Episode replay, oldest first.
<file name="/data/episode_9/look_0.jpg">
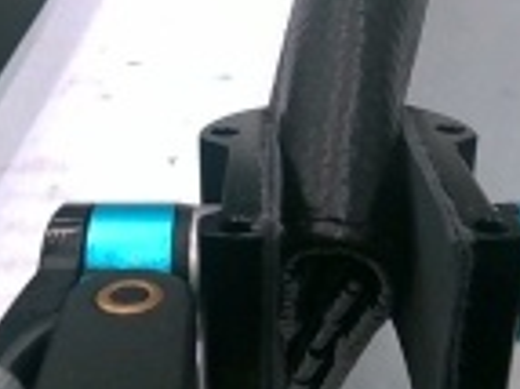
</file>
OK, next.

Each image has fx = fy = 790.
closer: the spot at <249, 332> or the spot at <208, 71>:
The spot at <249, 332>
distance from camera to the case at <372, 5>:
0.127 metres
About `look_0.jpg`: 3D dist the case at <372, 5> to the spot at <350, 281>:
0.048 metres
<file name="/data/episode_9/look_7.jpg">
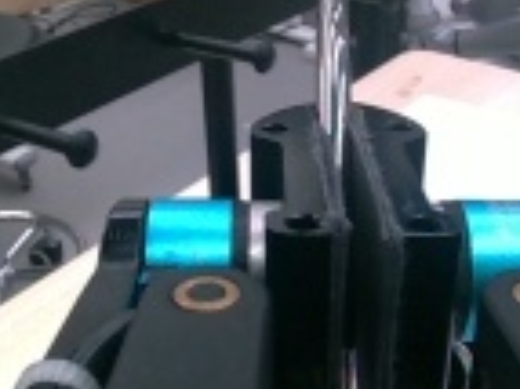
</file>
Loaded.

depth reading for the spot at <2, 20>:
1.148 metres
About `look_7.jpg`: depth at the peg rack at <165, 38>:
0.239 metres
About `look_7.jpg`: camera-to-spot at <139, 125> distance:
1.967 metres
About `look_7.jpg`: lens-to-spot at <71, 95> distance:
0.219 metres
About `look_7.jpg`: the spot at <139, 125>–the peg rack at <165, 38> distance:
1.754 metres
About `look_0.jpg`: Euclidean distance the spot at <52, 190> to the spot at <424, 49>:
0.113 metres
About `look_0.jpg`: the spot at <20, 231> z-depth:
0.220 metres
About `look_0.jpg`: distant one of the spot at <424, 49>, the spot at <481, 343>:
The spot at <424, 49>
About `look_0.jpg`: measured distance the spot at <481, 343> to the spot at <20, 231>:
0.163 metres
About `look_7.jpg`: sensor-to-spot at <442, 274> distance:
0.082 metres
